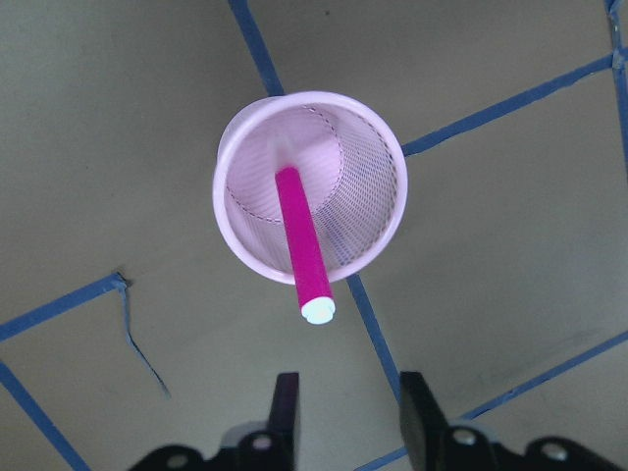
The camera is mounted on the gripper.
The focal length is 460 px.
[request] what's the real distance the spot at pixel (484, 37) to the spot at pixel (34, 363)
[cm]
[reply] Taking depth into account, the spot at pixel (484, 37) and the spot at pixel (34, 363) are 37.1 cm apart.
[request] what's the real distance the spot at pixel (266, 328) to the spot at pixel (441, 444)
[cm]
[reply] A straight line from the spot at pixel (266, 328) to the spot at pixel (441, 444) would be 23.3 cm long.
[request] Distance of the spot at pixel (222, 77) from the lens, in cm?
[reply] The depth of the spot at pixel (222, 77) is 27.5 cm.
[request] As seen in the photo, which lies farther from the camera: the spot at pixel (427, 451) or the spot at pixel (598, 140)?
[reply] Of the spot at pixel (427, 451) and the spot at pixel (598, 140), the one farther from the camera is the spot at pixel (598, 140).
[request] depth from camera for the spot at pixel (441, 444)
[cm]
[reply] The camera sees the spot at pixel (441, 444) at a depth of 11.1 cm.
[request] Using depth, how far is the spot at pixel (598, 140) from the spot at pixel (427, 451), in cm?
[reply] The Euclidean distance from the spot at pixel (598, 140) to the spot at pixel (427, 451) measures 32.0 cm.
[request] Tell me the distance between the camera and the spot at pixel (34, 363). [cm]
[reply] The spot at pixel (34, 363) sits 30.4 cm from the camera.
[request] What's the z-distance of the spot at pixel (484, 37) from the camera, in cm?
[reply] In this image, the depth of the spot at pixel (484, 37) is roughly 30.3 cm.
